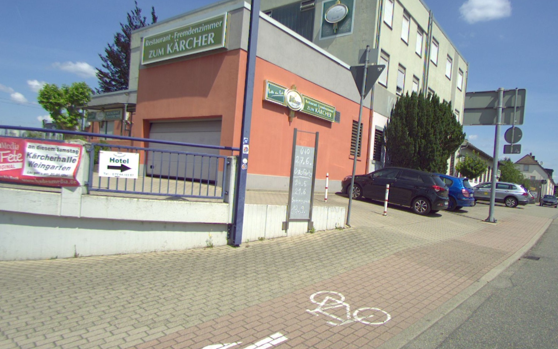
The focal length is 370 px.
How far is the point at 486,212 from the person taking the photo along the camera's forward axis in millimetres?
14952

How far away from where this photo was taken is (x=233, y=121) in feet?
35.6

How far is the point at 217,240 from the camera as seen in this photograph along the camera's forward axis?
6.53 meters

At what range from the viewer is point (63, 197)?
5.80 m

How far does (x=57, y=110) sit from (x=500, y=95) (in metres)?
25.9

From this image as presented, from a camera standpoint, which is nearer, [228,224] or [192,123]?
[228,224]

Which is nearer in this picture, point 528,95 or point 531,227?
point 531,227

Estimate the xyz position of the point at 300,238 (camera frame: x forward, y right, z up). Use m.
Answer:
(6.93, 0.41, -1.18)

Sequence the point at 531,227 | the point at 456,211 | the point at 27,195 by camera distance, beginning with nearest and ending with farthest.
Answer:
the point at 27,195 < the point at 531,227 < the point at 456,211

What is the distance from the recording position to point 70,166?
576 centimetres

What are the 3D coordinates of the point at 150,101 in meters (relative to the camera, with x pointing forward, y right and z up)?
(13.65, -4.72, 2.57)

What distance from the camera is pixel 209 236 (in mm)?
6430

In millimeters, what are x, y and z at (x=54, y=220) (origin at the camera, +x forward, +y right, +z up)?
(5917, -3589, -702)

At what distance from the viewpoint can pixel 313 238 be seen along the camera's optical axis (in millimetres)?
6974

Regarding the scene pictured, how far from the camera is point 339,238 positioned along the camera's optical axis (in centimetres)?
712

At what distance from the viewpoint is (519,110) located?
1321cm

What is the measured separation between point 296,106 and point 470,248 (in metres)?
7.22

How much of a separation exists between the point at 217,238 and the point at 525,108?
12397 mm

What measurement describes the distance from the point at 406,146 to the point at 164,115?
11152 mm

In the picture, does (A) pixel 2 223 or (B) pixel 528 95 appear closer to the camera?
(A) pixel 2 223

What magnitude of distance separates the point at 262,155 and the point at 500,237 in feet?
23.5

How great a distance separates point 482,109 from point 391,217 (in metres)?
6.49

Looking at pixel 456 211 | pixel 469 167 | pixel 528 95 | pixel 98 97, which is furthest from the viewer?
pixel 469 167
